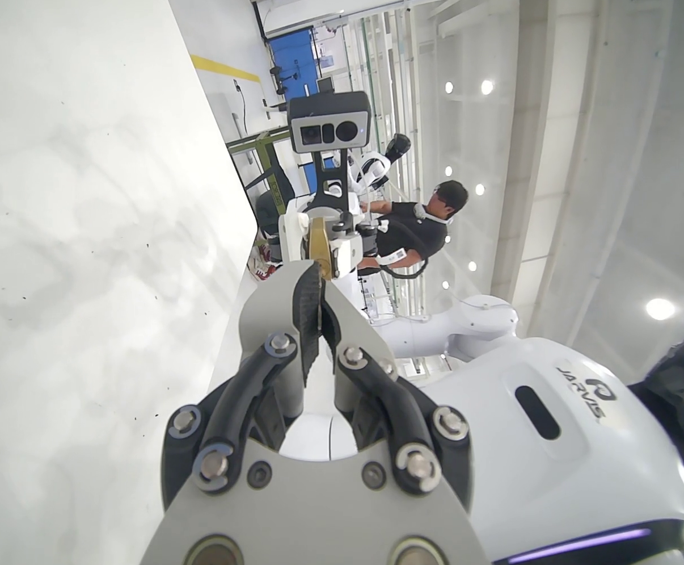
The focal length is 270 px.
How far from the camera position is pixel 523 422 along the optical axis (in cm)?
32.3

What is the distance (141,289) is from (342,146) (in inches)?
9.68

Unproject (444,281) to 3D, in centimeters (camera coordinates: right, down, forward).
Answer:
(223.4, -1.1, 605.5)

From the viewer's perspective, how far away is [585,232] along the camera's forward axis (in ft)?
10.641

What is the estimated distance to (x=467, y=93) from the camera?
14.944 feet

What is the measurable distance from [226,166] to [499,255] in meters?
5.307

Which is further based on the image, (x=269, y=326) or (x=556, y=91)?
(x=556, y=91)

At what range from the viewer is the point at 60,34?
0.663ft

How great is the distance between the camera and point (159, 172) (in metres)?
0.329

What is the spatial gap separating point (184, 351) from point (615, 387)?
0.528 meters

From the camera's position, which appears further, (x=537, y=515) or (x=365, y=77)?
(x=365, y=77)

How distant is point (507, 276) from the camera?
4.862 meters

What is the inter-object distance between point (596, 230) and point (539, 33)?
8.175ft

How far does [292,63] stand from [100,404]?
6362 millimetres

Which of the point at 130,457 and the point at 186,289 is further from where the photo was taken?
the point at 186,289

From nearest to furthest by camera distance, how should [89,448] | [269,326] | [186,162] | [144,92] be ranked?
1. [269,326]
2. [89,448]
3. [144,92]
4. [186,162]

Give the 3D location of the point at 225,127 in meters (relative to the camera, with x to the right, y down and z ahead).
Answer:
(-1.061, -1.416, 2.379)

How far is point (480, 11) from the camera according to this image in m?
3.795

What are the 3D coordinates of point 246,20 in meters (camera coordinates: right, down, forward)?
(-1.484, -4.119, 3.960)

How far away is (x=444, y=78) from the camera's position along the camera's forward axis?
15.922 ft

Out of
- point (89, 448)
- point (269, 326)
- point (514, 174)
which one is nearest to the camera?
point (269, 326)

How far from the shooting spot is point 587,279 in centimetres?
328.4

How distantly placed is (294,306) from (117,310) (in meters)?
0.230
